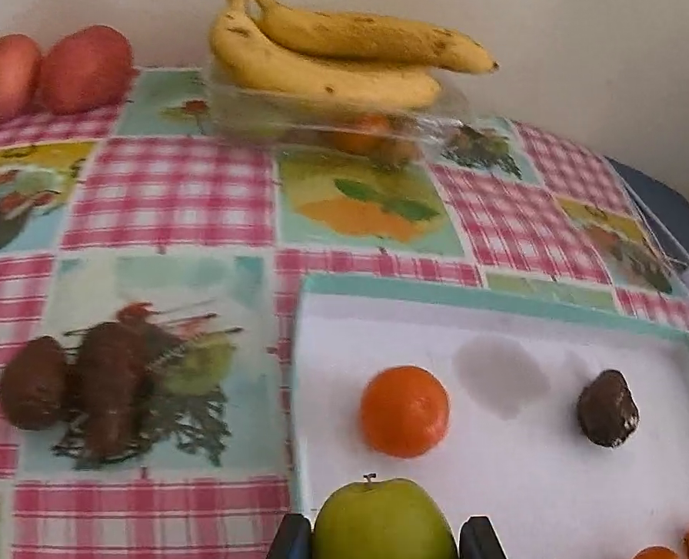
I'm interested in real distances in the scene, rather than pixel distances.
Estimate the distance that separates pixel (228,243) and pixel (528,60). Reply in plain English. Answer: About 14.9 inches apart.
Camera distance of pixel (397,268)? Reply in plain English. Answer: It's 10.7 inches away.
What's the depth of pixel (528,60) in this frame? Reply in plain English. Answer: I'd say 17.2 inches.
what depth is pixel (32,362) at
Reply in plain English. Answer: I'd estimate 6.5 inches.
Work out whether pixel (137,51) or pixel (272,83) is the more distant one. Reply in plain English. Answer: Pixel (137,51) lies farther out.
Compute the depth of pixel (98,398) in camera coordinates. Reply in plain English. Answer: 6.5 inches from the camera.
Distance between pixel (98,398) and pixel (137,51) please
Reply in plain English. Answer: 14.3 inches or so.
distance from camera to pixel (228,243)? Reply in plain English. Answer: Looks like 10.1 inches.
